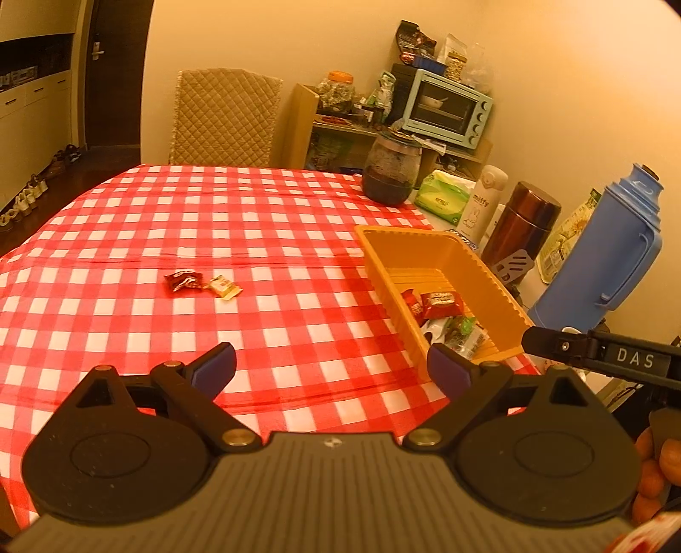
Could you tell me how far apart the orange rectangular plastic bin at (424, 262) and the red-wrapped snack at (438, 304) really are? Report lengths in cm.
16.3
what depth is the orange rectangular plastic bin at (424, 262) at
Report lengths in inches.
21.6
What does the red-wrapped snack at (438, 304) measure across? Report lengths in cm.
3.5
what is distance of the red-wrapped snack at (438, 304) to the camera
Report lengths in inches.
15.7
